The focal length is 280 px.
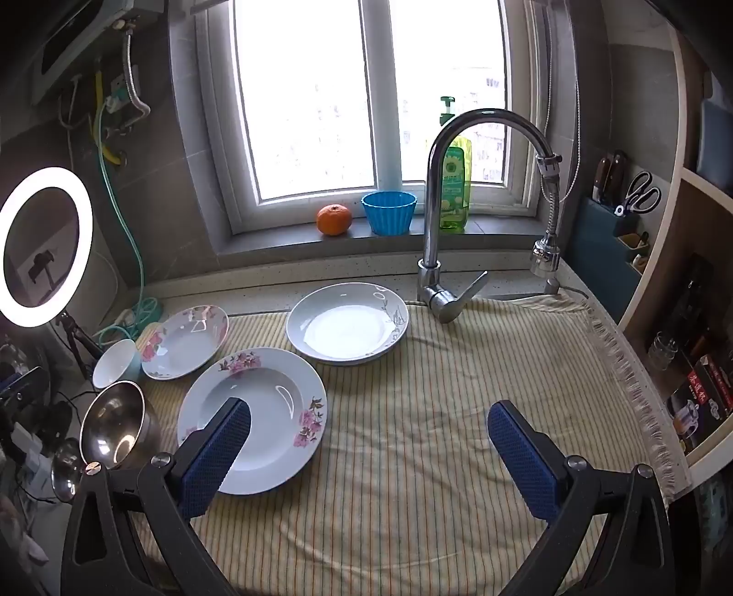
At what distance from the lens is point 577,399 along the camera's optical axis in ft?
0.97

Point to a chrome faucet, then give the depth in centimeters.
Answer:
[432,207], 36.0 centimeters

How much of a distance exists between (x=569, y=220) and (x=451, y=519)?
0.64 meters

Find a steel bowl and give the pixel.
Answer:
(114, 426)

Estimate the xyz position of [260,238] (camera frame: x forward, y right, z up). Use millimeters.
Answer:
(606, -250, 187)

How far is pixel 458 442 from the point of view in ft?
0.94

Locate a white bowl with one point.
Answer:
(114,361)

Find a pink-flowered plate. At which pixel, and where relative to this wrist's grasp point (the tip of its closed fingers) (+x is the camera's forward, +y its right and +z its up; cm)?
(270, 412), offset (19.3, -12.1, -8.0)

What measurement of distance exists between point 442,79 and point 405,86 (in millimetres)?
90

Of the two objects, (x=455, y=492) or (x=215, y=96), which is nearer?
(x=455, y=492)

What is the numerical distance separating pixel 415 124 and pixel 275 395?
2.013ft

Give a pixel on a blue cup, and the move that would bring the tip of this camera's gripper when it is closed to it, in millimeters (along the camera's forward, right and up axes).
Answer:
(390,211), offset (375, 40, 237)

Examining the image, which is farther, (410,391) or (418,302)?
(418,302)

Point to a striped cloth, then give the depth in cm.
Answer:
(435, 412), 31.6 cm

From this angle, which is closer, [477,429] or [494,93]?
[477,429]

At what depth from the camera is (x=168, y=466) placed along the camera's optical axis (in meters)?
0.06

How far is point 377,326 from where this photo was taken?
16.96 inches

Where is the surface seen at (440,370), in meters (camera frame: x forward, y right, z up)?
(0.364, 0.096, -0.068)

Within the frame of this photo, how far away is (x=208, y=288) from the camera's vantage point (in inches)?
23.73

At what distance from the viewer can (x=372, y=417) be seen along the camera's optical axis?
0.32 metres

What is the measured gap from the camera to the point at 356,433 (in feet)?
1.01

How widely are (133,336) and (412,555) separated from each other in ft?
2.20

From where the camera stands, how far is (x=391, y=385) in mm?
351
